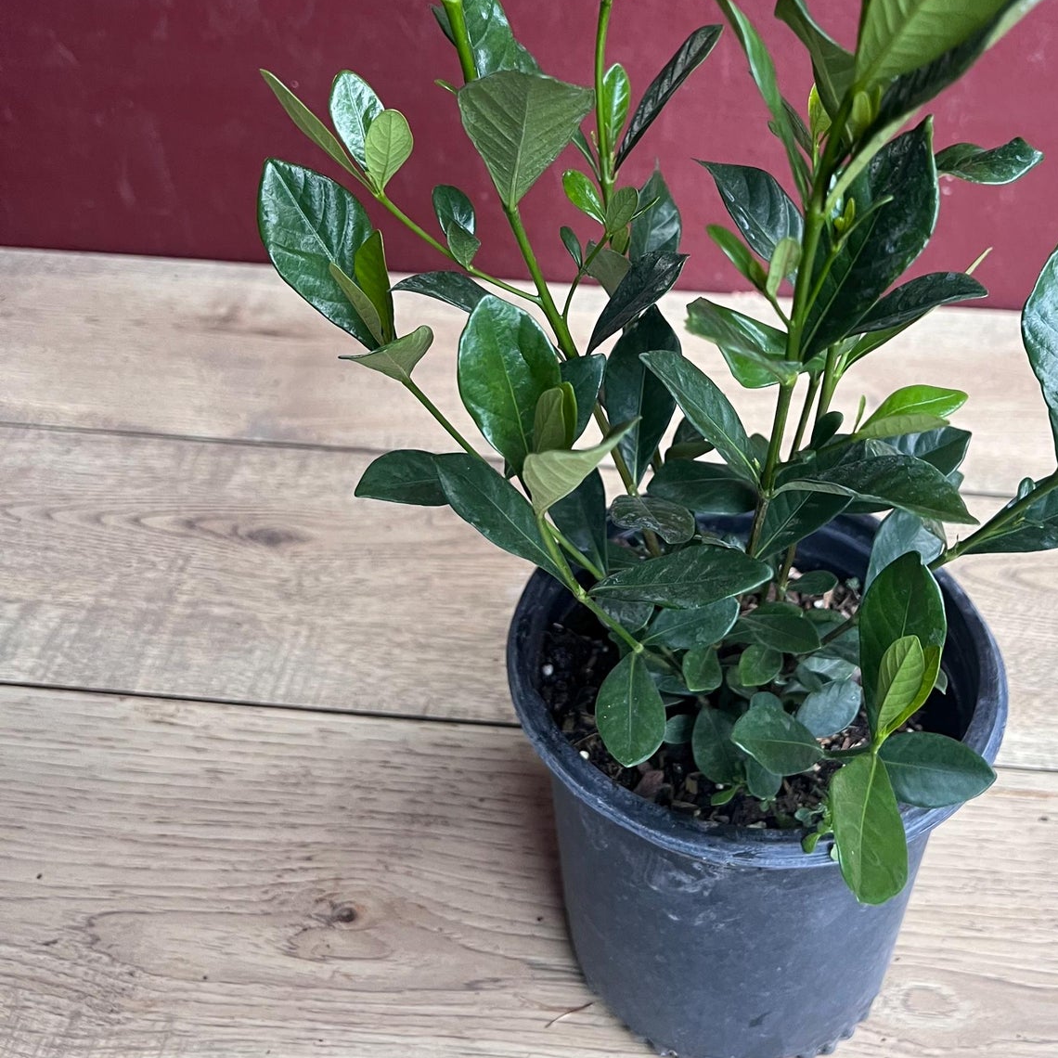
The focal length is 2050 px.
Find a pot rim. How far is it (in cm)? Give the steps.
Pixel: (694, 830)
Endpoints: (530, 741), (1005, 712)
Span in pixels = √((1005 − 530)² + (741 − 712)²) = 476 px
True span ≈ 16.1 cm
Depth = focal length × true span ÷ span in pixels = 2050 × 16.1 ÷ 476 = 69.3 cm
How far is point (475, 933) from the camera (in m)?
0.824
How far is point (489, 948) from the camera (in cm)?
81.8
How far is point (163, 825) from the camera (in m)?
0.859
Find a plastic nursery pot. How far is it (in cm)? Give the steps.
Pixel: (733, 891)
Endpoints: (637, 1030), (943, 579)
Span in pixels = √((943 − 637)² + (1030 − 579)²) = 545 px
True span ≈ 19.4 cm
Depth = focal length × true span ÷ span in pixels = 2050 × 19.4 ÷ 545 = 73.0 cm
